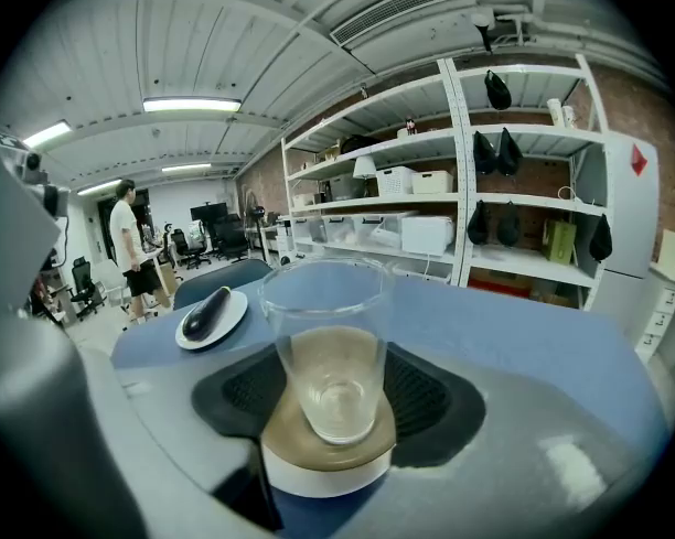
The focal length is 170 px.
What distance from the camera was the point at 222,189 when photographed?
455.3cm

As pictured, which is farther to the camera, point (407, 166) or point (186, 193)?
point (186, 193)

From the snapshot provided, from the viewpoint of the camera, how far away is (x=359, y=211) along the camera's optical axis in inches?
77.97

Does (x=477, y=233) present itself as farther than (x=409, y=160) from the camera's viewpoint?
No

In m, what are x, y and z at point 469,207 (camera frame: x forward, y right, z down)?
(0.833, 0.813, -0.370)

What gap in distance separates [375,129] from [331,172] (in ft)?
2.330

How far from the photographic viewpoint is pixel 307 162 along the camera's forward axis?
1.738m

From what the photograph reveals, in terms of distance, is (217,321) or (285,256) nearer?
(217,321)

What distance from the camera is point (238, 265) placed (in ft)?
1.544

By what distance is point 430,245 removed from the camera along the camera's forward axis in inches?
40.23

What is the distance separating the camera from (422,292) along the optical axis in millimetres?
313

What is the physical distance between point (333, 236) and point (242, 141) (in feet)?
11.852

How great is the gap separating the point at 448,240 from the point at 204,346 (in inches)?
51.14

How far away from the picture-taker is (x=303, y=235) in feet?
6.814

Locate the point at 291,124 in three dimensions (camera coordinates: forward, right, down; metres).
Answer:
(2.204, -0.775, -2.466)

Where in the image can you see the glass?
(325,338)

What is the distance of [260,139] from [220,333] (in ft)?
14.870

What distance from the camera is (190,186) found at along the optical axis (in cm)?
378.2

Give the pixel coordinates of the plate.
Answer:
(312, 453)
